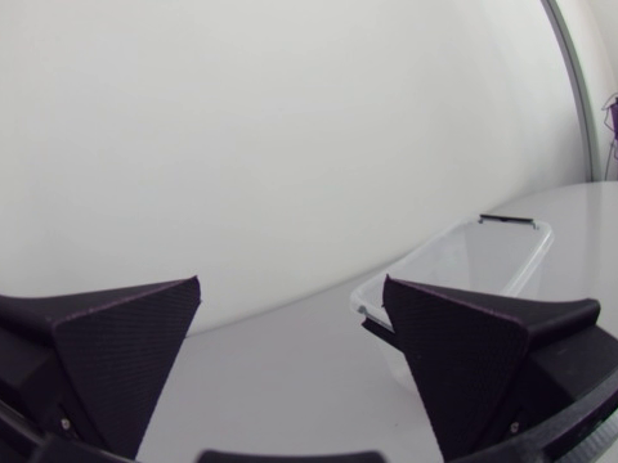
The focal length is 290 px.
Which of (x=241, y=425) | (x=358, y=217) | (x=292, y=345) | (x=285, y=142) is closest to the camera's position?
(x=241, y=425)

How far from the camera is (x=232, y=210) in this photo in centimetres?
70.5

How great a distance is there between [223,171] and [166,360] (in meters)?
0.650

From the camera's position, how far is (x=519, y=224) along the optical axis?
1.243 ft

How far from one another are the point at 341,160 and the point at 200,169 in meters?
0.356

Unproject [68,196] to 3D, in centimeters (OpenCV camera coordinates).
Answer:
(-67.0, -8.6, 61.0)

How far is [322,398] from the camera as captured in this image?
43.2 cm

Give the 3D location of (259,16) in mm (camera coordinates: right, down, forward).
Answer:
(-120, -552, 593)

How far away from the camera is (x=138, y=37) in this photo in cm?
54.6

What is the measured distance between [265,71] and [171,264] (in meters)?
0.554

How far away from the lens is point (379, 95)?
69.9 cm

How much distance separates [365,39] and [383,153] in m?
0.324

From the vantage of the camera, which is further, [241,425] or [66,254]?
[66,254]

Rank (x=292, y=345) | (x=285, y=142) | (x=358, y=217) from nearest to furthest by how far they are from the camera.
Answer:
(x=292, y=345), (x=285, y=142), (x=358, y=217)

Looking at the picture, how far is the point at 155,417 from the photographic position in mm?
450

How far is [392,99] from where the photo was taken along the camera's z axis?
2.322 ft

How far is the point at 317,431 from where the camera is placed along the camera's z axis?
1.202 ft

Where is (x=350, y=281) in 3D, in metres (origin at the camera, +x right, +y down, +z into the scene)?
(0.115, 0.136, 0.789)

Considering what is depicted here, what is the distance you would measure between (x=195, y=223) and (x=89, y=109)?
443mm

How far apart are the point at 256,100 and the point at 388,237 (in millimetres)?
504

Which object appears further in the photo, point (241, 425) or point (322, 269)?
point (322, 269)

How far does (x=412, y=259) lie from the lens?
17.14 inches

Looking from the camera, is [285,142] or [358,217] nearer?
[285,142]
